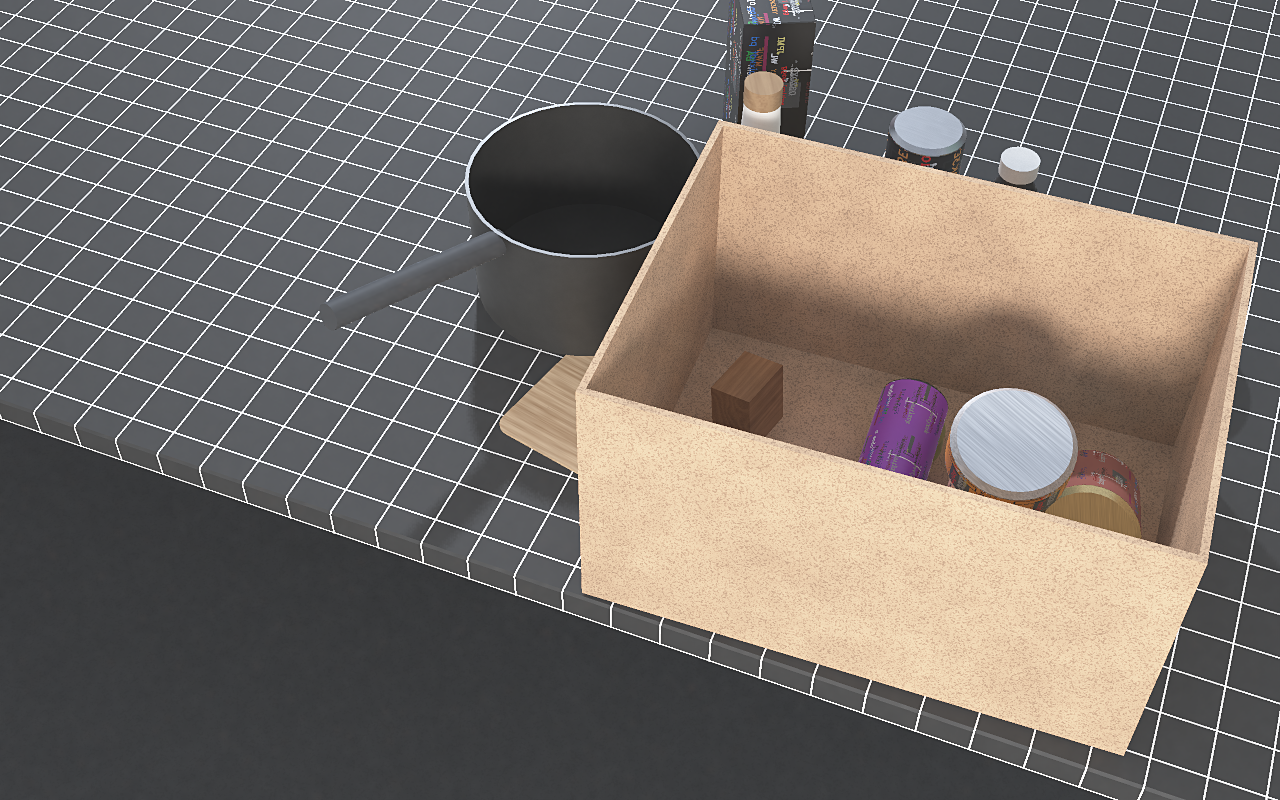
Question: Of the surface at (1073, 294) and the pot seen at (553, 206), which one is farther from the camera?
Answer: I think the pot seen at (553, 206).

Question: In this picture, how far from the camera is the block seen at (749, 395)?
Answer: 4 feet from the camera.

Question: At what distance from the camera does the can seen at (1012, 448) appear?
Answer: Somewhere near 4 feet.

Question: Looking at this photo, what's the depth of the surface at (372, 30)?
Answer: Somewhere near 6 feet.

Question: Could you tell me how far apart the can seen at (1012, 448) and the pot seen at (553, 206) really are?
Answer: That's roughly 2 feet.

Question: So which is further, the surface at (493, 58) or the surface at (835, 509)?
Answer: It would be the surface at (493, 58).

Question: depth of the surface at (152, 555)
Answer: Estimated at 7 feet.

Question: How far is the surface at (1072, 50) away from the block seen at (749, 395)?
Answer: It comes to 2 feet.

